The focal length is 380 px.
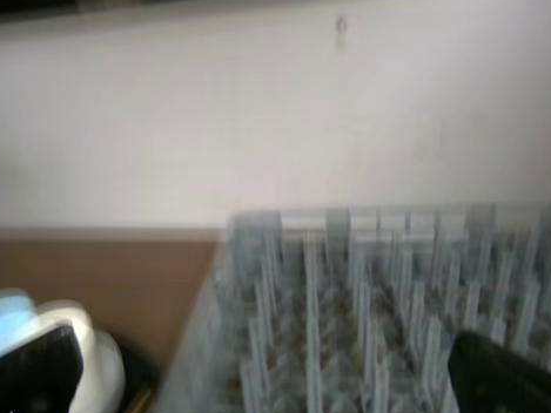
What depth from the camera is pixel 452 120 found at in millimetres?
578

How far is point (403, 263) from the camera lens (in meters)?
0.507

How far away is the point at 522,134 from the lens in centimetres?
57.3

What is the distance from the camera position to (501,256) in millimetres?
493

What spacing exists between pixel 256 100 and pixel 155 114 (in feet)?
0.584

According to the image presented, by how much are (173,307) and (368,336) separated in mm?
259

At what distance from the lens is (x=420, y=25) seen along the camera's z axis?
0.532m

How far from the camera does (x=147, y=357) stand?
40.9 cm

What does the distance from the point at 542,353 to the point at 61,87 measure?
776 mm

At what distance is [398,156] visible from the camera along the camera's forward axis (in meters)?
0.612

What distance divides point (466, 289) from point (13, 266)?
71.2 cm

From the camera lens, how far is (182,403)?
30.2cm

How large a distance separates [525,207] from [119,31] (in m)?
0.646

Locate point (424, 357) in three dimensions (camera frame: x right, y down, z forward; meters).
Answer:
(0.136, 0.138, 0.353)

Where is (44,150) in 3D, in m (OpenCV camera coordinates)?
(-0.441, -0.106, 0.705)

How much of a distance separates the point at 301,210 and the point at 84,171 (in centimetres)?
44.4

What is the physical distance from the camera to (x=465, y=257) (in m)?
0.505

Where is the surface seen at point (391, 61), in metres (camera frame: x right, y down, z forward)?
(0.167, -0.209, 0.556)

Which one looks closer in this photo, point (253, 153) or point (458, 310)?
point (458, 310)

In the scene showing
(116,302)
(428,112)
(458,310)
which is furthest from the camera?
(428,112)

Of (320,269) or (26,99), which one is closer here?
(320,269)

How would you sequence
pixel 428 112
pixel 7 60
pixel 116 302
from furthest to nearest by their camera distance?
1. pixel 7 60
2. pixel 428 112
3. pixel 116 302
